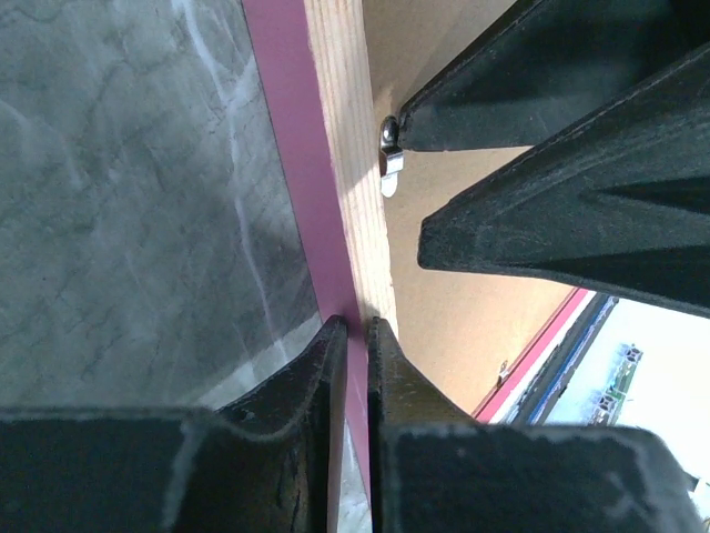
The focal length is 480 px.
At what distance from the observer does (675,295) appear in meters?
0.097

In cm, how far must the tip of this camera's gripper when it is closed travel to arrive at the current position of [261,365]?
3.2

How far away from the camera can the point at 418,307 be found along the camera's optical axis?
19.7 cm

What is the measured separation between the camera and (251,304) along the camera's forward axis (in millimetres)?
135

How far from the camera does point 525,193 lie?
87 millimetres

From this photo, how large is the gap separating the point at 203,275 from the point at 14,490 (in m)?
0.090

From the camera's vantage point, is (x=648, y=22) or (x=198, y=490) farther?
(x=648, y=22)

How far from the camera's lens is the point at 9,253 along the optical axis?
0.088 metres

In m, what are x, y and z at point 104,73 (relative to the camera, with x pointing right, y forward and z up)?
(-0.045, 0.087, 0.034)

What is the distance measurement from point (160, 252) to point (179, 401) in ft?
0.145

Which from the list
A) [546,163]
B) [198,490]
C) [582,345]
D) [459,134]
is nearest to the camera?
[198,490]

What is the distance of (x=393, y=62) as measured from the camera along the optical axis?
132 mm

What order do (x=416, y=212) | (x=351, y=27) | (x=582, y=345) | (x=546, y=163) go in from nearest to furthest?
(x=546, y=163)
(x=351, y=27)
(x=416, y=212)
(x=582, y=345)

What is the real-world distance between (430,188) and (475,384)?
15.0 centimetres

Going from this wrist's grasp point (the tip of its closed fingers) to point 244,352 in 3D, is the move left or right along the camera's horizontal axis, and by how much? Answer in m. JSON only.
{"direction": "left", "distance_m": 0.033}

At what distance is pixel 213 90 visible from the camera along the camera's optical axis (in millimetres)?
103

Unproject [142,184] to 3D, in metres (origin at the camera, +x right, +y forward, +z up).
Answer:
(-0.043, 0.100, 0.017)

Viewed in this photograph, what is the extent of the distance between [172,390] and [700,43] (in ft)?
0.525

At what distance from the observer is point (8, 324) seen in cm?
9.2

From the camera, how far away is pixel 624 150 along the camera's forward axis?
0.076m

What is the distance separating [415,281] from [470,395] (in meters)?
0.124

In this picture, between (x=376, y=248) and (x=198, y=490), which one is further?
(x=376, y=248)

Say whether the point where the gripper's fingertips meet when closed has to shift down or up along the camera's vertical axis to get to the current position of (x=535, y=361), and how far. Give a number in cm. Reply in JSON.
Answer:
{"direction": "down", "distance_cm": 4.6}

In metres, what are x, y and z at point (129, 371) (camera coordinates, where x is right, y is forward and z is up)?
(-0.053, 0.115, -0.025)

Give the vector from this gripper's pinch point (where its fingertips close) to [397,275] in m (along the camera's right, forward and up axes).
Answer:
(0.015, 0.027, 0.015)

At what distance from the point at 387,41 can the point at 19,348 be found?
0.111 meters

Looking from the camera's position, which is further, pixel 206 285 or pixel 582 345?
pixel 582 345
